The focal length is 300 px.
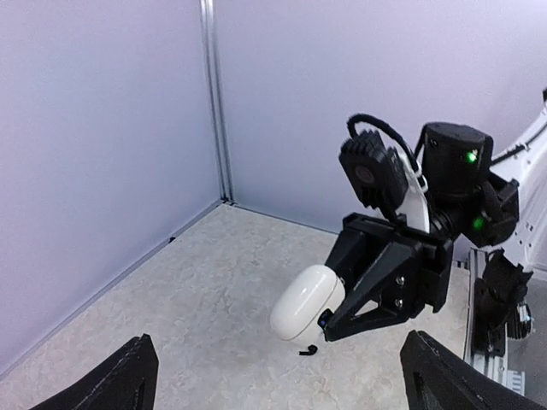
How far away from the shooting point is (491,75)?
17.86 inches

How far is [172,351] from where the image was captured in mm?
464

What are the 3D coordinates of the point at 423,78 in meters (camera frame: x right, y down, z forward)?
(0.309, -0.264, 0.535)

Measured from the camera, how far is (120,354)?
7.7cm

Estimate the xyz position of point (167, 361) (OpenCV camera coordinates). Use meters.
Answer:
(-0.181, 0.265, 0.445)

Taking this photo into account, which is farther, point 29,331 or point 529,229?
point 29,331

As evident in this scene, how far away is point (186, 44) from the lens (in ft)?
2.231

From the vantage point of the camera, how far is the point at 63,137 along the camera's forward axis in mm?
470

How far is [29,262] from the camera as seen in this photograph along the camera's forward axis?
17.48 inches

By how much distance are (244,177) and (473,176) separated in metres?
0.733

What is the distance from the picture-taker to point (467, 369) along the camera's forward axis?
0.206 ft

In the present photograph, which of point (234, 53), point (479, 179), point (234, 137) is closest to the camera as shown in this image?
point (479, 179)

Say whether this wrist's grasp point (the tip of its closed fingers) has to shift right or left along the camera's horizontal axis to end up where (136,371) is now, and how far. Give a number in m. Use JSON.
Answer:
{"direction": "left", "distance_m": 0.046}

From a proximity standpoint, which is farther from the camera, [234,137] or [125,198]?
[234,137]

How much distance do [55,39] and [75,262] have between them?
453 millimetres

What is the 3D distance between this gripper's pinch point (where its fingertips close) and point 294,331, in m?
0.079

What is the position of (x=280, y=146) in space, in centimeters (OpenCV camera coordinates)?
(1.7, -15.7, 79.4)

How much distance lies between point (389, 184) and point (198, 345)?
1.452ft

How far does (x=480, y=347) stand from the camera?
403 millimetres

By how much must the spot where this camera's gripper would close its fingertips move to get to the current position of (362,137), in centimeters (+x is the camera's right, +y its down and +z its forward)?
(5.5, -9.4, 9.0)

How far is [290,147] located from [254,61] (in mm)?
246

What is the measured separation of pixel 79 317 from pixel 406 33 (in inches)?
35.37

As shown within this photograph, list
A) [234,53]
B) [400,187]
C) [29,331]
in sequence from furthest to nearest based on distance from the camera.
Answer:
[234,53]
[29,331]
[400,187]

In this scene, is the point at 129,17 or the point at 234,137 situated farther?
the point at 234,137

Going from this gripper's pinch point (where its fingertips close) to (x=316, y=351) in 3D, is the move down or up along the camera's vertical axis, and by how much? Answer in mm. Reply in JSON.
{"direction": "down", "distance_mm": 191}

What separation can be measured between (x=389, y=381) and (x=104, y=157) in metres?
0.680

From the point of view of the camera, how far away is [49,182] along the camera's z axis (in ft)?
1.517
